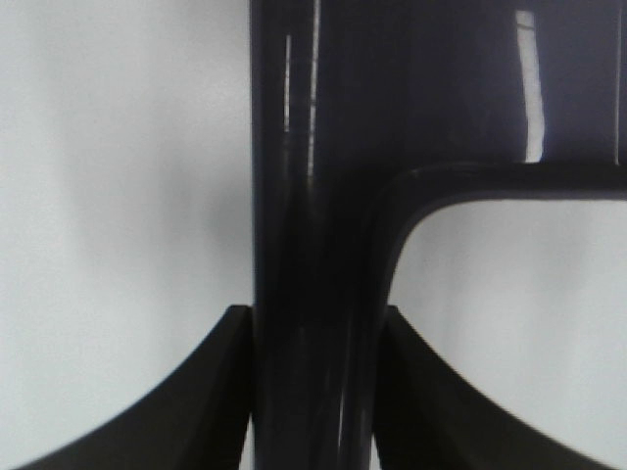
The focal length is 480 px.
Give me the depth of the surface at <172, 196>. approximately 16.3cm
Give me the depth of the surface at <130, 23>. approximately 14.4cm
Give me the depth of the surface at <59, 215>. approximately 16.4cm
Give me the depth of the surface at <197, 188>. approximately 16.2cm
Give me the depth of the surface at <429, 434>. approximately 7.1cm
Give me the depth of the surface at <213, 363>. approximately 8.8cm
